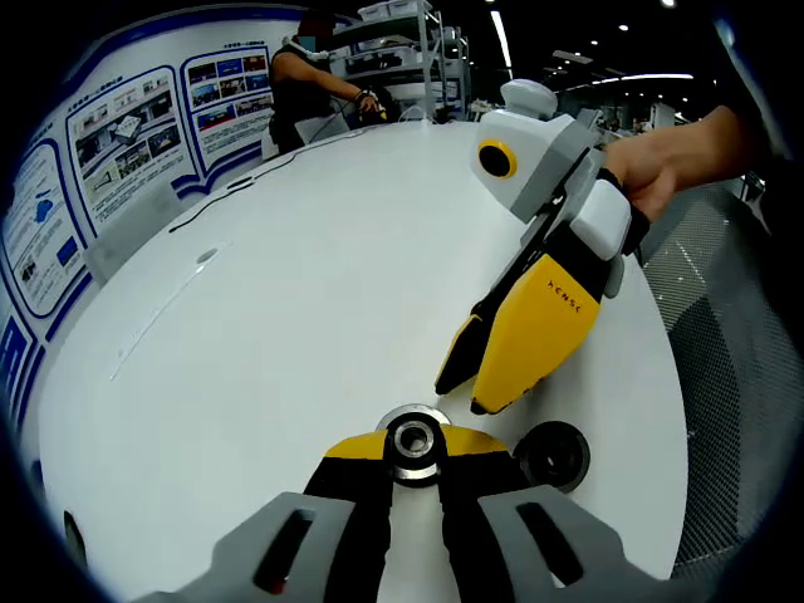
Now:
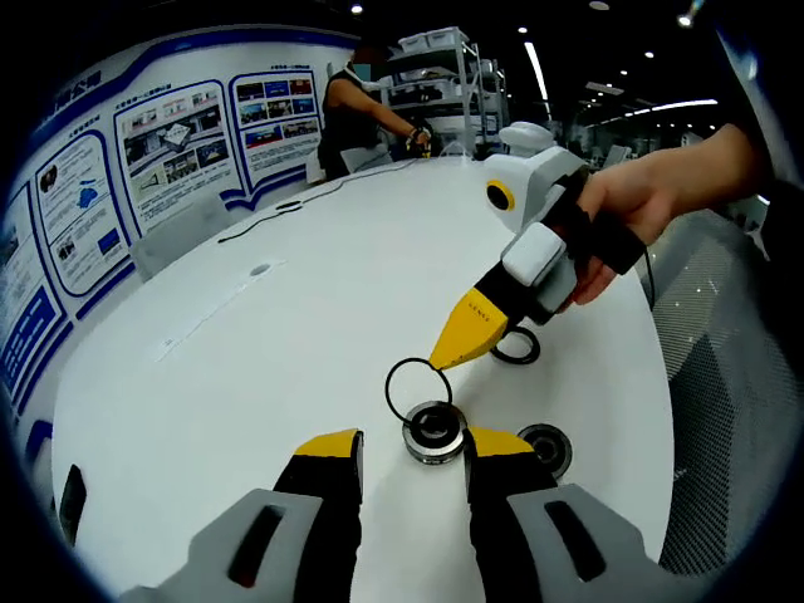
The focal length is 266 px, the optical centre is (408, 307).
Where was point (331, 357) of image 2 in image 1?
[282, 352]
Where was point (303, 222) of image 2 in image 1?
[255, 200]
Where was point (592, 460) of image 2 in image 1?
[608, 460]
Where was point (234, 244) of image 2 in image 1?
[184, 231]
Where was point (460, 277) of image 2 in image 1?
[428, 242]
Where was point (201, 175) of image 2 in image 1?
[154, 165]
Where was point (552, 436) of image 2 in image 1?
[566, 437]
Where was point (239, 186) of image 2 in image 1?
[192, 171]
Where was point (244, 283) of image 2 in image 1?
[191, 272]
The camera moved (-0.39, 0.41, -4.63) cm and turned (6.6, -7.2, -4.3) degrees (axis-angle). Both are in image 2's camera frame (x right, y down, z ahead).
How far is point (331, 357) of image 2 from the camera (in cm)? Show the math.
Match in image 1: (282, 352)
Lens distortion: too large to triangulate
Depth by eye ≈ 24.2 cm
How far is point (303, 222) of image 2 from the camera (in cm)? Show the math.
Match in image 1: (255, 200)
Lens distortion: too large to triangulate
Depth by eye ≈ 62.5 cm
